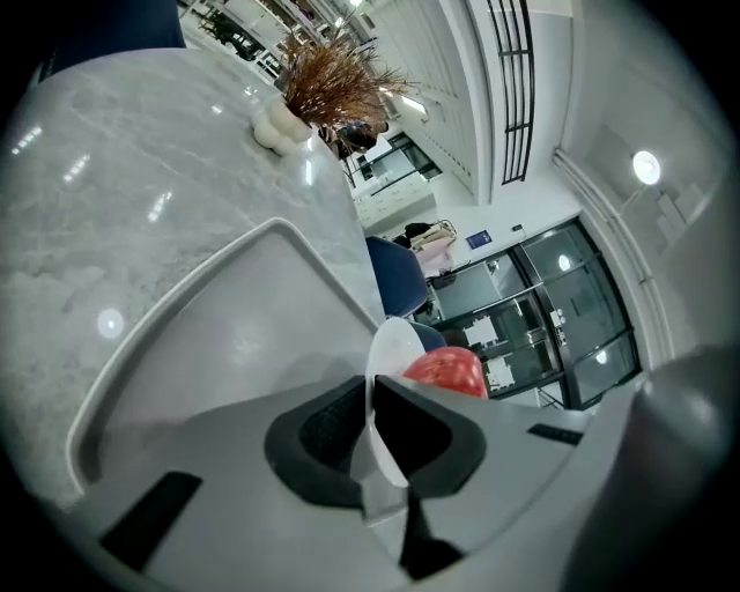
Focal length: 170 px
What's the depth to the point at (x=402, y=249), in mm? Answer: I'd estimate 806 millimeters.
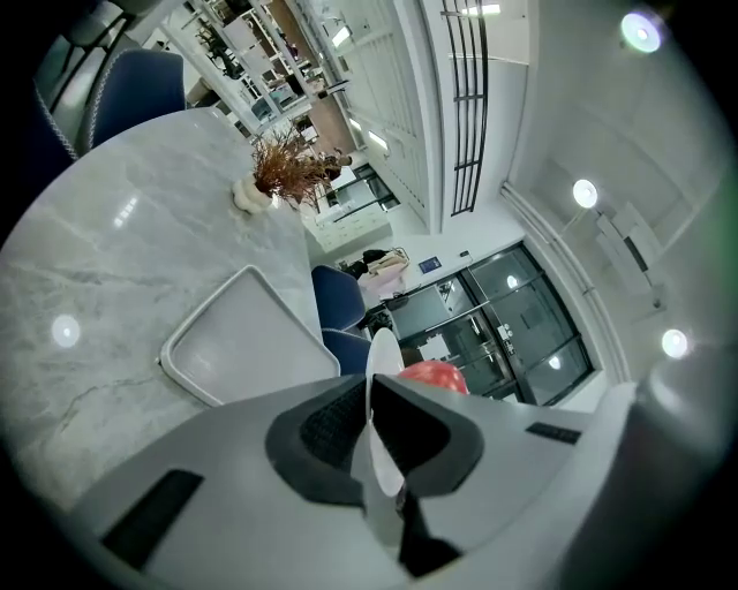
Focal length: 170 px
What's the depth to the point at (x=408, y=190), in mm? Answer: I'd estimate 4295 millimeters.
